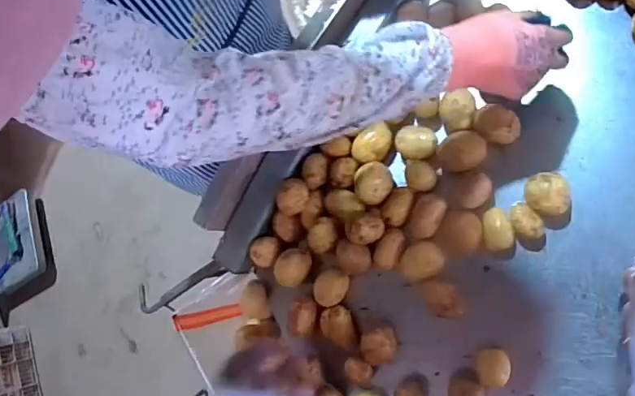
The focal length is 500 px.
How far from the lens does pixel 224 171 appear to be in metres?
0.562

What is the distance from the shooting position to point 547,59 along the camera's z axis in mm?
401

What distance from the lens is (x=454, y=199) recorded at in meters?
0.523

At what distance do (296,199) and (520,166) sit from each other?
249 millimetres

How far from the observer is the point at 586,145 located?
49.4 centimetres

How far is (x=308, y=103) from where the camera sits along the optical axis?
1.154ft

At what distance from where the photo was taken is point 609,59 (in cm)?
48.9

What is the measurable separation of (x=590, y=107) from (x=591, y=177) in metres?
0.081

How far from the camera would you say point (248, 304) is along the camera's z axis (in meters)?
0.597

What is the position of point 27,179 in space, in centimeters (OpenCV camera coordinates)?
(-105.9, -10.3, 159.4)

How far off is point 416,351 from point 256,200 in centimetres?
25.3

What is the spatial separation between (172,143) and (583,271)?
16.93 inches

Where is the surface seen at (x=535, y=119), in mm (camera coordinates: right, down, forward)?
(238, -94, 519)

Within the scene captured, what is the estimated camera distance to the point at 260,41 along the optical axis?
574mm

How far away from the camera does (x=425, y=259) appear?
0.521m

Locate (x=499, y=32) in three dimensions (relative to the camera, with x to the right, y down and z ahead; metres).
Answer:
(0.145, -0.144, 0.387)
